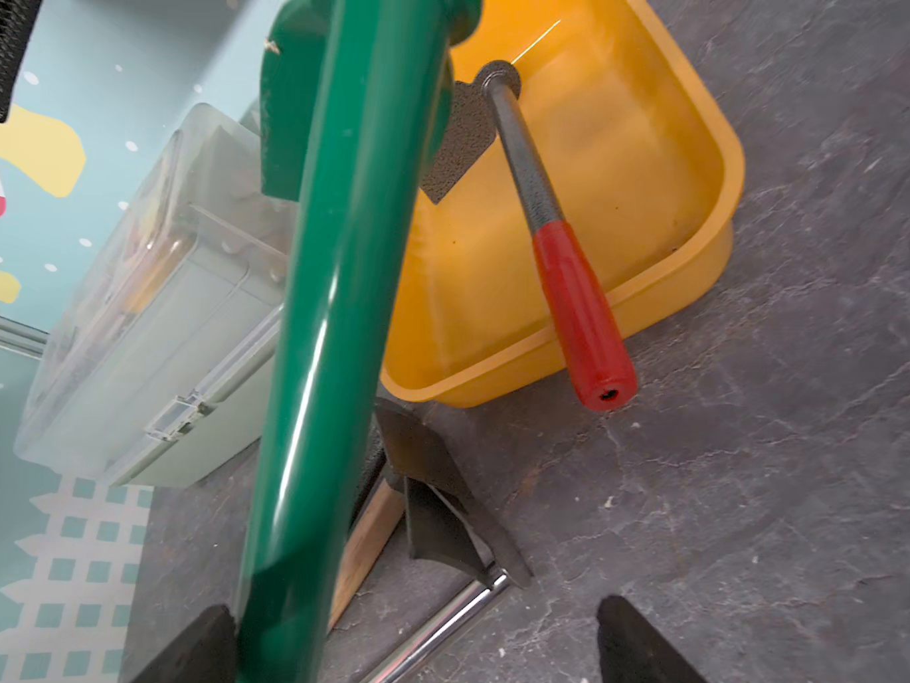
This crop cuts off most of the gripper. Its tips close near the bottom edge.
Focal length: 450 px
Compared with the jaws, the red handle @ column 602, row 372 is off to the right.
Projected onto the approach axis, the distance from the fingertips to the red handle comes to 116 mm.
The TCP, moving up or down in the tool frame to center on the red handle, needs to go 5 mm up.
